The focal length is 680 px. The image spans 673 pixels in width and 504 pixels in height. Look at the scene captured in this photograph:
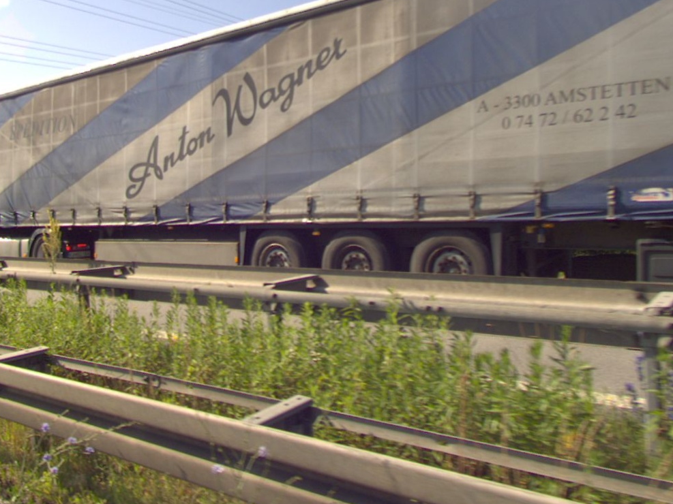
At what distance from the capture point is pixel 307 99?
30.0ft

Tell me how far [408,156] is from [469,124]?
806 mm

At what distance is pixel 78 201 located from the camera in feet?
39.1

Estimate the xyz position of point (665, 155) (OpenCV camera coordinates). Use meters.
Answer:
(3.05, -0.89, 6.83)

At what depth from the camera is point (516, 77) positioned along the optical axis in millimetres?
7546

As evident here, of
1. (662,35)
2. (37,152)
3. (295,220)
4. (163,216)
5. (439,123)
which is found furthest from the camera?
(37,152)

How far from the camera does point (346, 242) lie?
9097 mm

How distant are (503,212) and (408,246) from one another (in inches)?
50.3

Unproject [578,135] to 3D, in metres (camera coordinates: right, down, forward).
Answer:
(2.43, -1.16, 7.28)

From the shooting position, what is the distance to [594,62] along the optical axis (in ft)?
23.5

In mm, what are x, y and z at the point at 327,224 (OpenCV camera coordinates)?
(-139, -371, 9337)

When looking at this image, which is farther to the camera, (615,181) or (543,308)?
(615,181)

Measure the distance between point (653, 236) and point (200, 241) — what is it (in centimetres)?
660

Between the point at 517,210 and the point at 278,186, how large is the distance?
3293mm

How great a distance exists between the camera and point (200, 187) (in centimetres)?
1039

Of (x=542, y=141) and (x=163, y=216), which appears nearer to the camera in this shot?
(x=542, y=141)

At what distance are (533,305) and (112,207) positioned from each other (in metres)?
9.30

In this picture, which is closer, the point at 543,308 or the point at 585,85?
the point at 543,308

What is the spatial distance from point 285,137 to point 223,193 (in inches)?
51.8

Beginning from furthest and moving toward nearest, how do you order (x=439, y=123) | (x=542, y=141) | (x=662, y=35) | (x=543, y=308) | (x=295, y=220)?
(x=295, y=220) > (x=439, y=123) > (x=542, y=141) > (x=662, y=35) > (x=543, y=308)

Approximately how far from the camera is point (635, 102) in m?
6.99

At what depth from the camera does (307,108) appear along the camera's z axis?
359 inches

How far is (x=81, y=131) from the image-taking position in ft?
39.1
